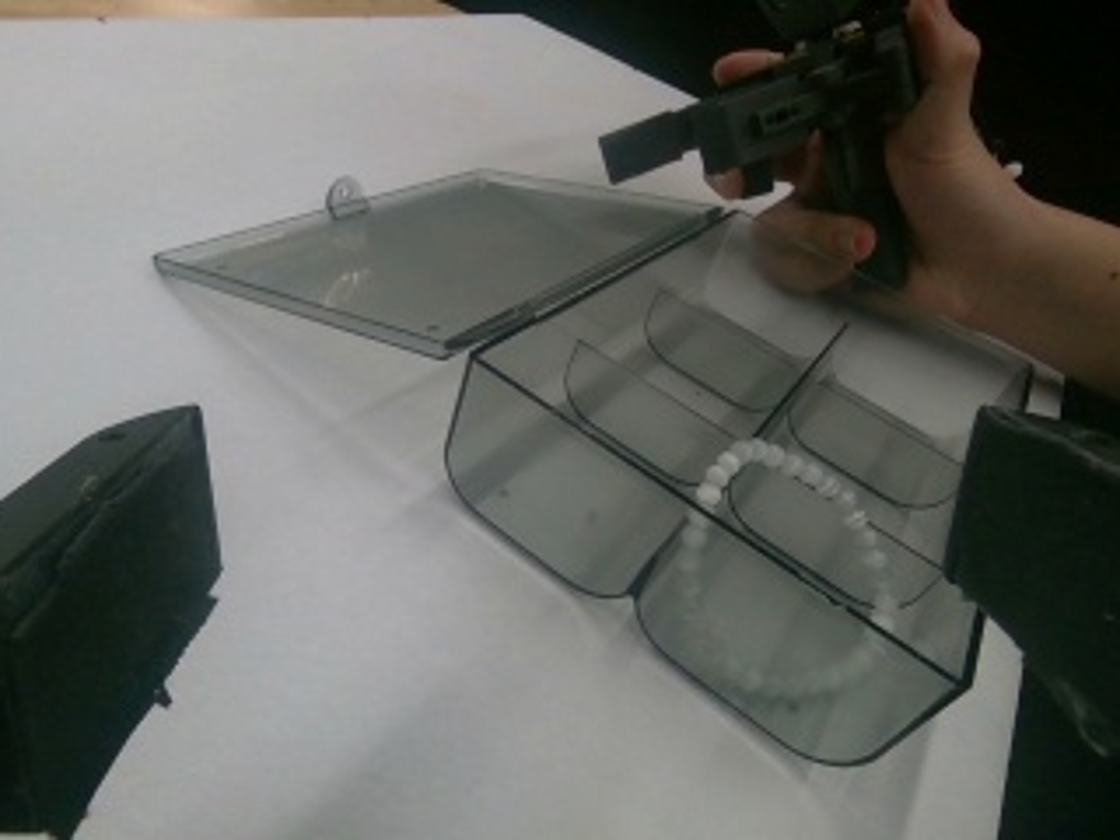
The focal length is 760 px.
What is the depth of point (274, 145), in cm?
34.3
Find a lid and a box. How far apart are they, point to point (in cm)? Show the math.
Lid: pixel (425, 267), depth ≈ 27.8 cm
Box: pixel (708, 428), depth ≈ 23.7 cm
Gap across the image ≈ 10.9 cm
Depth gap = 27.8 - 23.7 = 4.1 cm
Straight-line distance = sqrt(gap across the image^2 + depth gap^2) = sqrt(10.9^2 + 4.1^2) = 11.6 cm
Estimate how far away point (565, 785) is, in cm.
15.2
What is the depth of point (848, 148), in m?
0.310
